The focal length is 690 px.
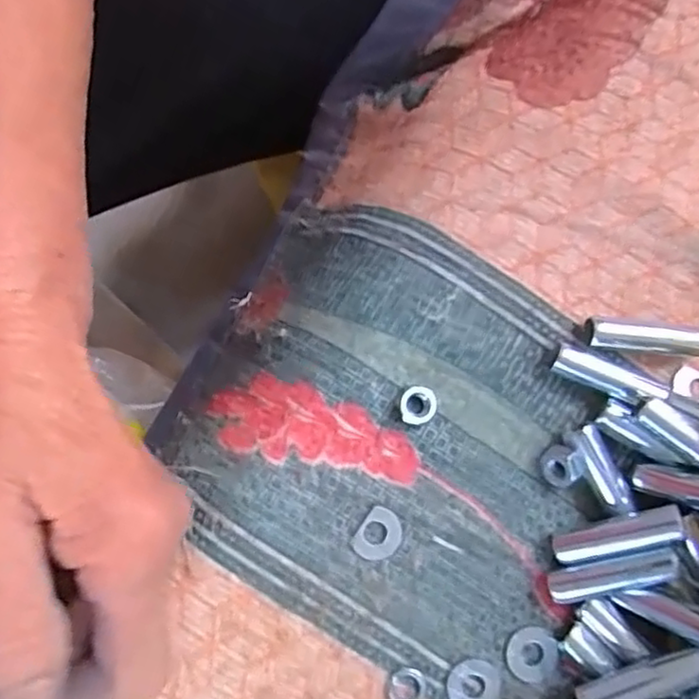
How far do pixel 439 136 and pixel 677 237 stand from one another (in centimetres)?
9.5

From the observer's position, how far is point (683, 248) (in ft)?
0.829

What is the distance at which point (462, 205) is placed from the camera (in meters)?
0.252

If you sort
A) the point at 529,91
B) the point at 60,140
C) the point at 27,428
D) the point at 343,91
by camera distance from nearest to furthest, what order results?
1. the point at 27,428
2. the point at 60,140
3. the point at 529,91
4. the point at 343,91

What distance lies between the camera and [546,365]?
0.251 metres

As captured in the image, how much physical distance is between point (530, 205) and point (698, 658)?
16.1 cm

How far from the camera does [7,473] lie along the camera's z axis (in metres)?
0.176

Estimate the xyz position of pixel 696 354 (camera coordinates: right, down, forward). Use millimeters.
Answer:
(124, 2, 248)

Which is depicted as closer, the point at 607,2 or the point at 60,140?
the point at 60,140

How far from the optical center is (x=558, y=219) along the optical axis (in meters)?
0.252

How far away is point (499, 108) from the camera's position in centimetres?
26.2

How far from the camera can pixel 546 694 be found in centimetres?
24.4

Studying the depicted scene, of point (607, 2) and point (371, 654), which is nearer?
point (371, 654)

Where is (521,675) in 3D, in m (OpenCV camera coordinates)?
(0.060, 0.115, 0.244)

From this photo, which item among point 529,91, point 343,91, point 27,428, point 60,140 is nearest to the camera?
point 27,428

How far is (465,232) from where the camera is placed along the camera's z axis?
0.252 m

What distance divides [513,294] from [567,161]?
52 mm

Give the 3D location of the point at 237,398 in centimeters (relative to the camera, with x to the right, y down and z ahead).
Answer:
(-4.1, 1.8, 25.6)

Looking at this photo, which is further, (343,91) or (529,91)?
(343,91)

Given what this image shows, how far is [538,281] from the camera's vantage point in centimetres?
25.4

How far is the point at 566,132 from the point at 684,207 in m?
0.051

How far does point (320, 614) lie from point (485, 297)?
0.411 feet

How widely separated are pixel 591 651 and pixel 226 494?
5.39 inches
